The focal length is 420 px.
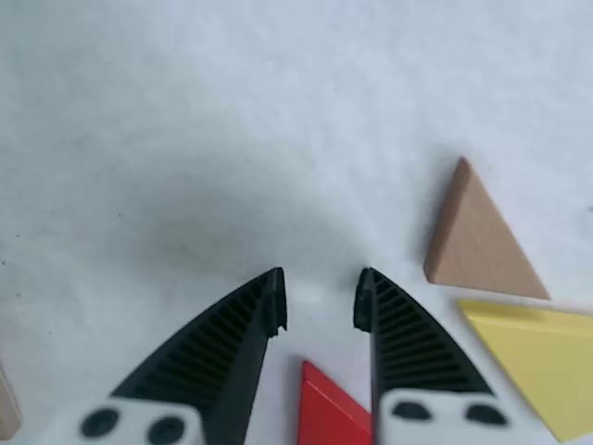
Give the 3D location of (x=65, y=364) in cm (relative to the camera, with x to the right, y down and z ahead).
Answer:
(-8.5, 5.0, 14.7)

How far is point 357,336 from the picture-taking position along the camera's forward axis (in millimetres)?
133

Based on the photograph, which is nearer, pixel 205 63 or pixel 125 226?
pixel 205 63

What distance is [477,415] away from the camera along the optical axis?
7.5cm

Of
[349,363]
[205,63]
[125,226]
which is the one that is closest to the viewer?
[205,63]

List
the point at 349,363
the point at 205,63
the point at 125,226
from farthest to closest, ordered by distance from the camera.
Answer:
the point at 349,363 > the point at 125,226 > the point at 205,63

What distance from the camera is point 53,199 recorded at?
11.5 centimetres

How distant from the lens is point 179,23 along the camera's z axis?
9.2 cm

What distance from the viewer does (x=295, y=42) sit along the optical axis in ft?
0.304

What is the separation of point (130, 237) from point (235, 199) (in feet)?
0.112

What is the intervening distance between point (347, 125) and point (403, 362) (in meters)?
0.055

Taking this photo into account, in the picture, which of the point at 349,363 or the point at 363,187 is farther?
the point at 349,363

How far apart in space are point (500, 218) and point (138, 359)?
123 mm

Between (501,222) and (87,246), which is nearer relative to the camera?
(501,222)

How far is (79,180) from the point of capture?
0.112 metres

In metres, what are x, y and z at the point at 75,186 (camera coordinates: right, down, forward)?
(-0.062, -0.010, 0.113)

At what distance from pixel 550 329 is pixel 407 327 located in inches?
1.92

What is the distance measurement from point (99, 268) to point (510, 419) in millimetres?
113

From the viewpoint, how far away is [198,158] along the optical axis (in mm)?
107

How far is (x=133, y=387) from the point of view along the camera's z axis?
8.3 cm

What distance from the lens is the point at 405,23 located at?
89mm

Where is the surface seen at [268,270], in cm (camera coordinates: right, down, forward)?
(-1.1, 1.4, 12.3)

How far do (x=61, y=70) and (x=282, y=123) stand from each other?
0.174 ft
